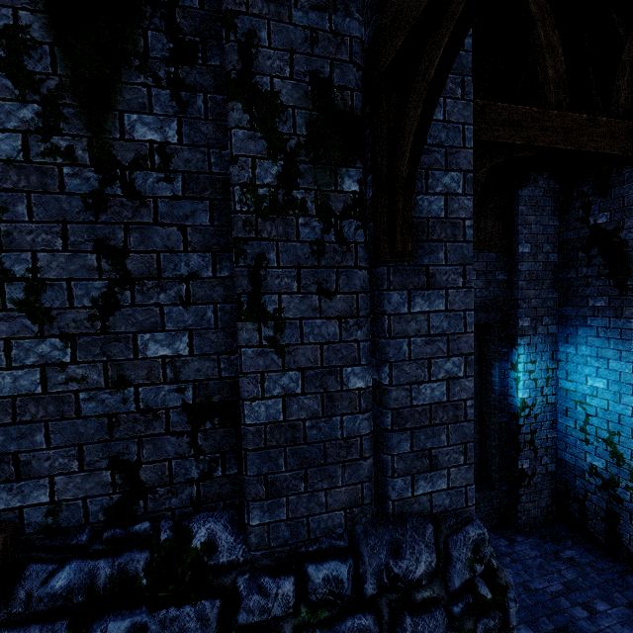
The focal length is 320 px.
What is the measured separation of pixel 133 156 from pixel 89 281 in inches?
36.6

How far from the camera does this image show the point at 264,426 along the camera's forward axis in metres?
2.25

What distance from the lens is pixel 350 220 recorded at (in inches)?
92.0

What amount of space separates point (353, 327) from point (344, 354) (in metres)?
0.21

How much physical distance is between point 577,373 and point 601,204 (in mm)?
3288

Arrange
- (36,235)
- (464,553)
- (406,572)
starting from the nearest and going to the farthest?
(36,235), (406,572), (464,553)

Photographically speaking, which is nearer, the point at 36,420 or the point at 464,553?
the point at 36,420

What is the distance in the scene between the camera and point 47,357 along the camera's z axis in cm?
216

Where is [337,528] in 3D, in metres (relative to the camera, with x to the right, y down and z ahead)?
(0.16, 1.62, 2.42)

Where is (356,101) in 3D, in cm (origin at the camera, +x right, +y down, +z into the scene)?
(29, -157, 231)

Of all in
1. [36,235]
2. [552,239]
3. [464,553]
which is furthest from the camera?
[552,239]

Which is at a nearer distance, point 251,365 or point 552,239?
point 251,365

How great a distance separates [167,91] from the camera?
227 centimetres

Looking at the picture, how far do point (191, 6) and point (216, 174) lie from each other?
3.88 ft

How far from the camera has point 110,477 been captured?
229cm

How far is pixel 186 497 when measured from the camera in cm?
242

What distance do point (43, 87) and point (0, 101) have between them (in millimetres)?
267

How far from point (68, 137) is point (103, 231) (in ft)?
2.12

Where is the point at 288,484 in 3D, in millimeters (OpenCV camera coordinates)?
(-206, 1225, 2312)

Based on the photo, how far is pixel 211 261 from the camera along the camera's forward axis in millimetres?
2391

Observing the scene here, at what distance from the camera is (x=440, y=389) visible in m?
2.58

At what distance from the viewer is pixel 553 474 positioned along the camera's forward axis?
6.81 meters

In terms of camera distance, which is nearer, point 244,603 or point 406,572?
point 244,603
